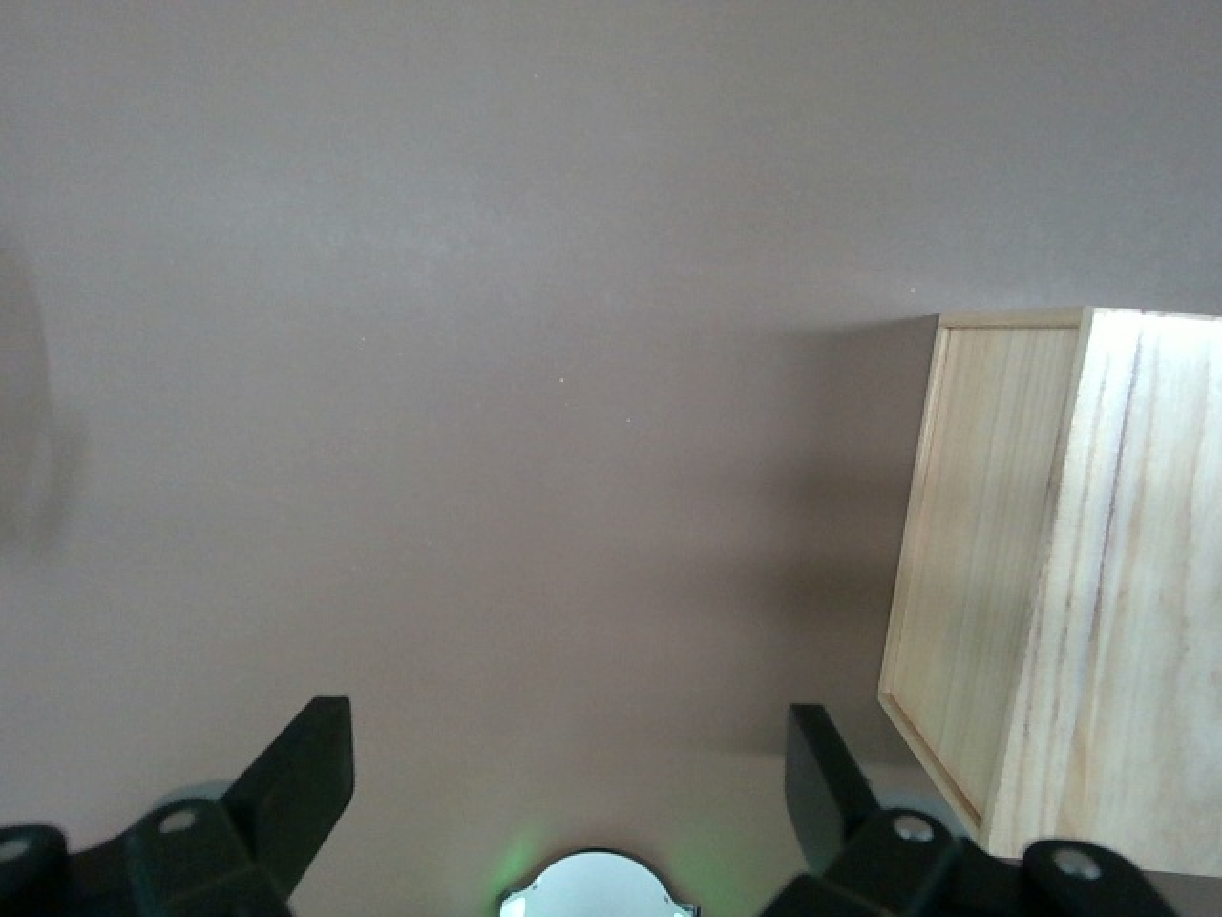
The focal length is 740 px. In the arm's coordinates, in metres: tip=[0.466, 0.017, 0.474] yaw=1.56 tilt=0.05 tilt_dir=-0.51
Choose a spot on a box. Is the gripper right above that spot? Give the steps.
Box: pixel (1051, 572)
Spot straight below the gripper: (619, 463)
Offset right in the picture ≈ 0.257 m
Offset up in the picture ≈ -0.042 m
Picture right, in the arm's axes = (cos(yaw), sin(yaw)) = (cos(1.56), sin(1.56)) = (0.011, 1.000)
Picture up, in the arm's axes = (-sin(yaw), cos(yaw)) = (-1.000, 0.011)
Move = offset right × picture right + offset up × picture up = 0.257 × (0.011, 1.000) + (-0.042) × (-1.000, 0.011) = (0.045, 0.257) m
Goal = tip + move = (0.466, 0.017) + (0.045, 0.257) = (0.511, 0.274) m
Length of the move = √(0.045² + 0.257²) = 0.261 m
Lined up (within 0.02 m)? 0.261 ≥ 0.02, so no
